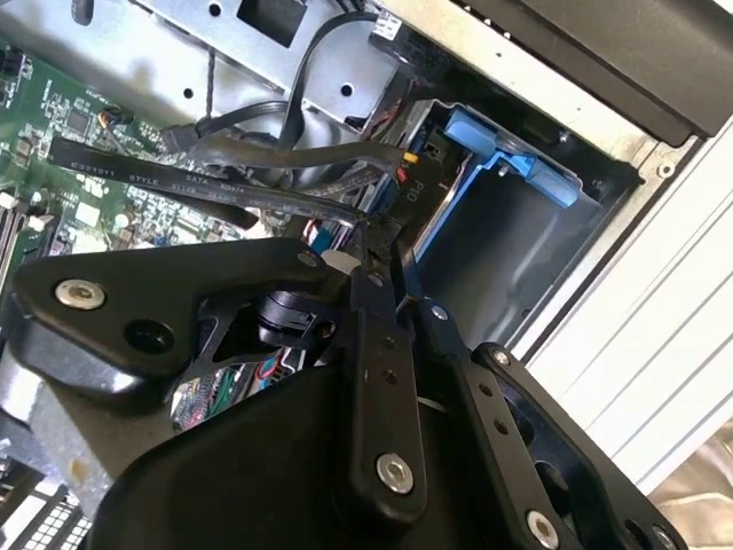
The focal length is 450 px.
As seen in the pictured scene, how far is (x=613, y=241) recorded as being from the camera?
0.468ft

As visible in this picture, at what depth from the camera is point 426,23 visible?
12.1 centimetres

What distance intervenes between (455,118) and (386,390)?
0.10 metres

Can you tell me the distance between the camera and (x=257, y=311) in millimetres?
104

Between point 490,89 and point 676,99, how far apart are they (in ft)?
0.17

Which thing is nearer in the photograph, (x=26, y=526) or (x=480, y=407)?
(x=480, y=407)

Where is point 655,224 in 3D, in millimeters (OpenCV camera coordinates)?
(203, -35, 313)

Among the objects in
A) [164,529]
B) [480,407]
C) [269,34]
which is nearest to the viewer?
[164,529]

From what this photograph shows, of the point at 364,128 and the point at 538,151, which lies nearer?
the point at 538,151

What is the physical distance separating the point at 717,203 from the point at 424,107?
0.27 m

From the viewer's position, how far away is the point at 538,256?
0.604ft

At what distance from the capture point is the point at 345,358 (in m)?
0.09

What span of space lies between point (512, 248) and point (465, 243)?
47mm

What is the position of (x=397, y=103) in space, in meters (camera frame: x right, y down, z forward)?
(0.014, -0.075, 0.198)

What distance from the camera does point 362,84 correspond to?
0.628 feet

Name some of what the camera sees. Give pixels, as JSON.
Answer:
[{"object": "flat black cable", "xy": [217, 189]}]

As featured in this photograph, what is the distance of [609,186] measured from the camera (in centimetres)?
14.8

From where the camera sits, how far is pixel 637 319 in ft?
1.12
